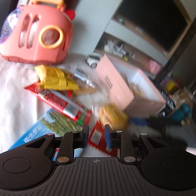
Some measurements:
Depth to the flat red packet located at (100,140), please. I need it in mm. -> Around 197 mm
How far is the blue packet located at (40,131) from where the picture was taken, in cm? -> Around 14.6 cm
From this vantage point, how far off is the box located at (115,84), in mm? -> Around 302 mm
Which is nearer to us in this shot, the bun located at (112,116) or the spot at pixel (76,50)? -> The bun located at (112,116)
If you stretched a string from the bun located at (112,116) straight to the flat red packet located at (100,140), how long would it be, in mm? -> Around 52 mm
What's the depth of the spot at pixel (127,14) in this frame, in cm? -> Around 127.5 cm
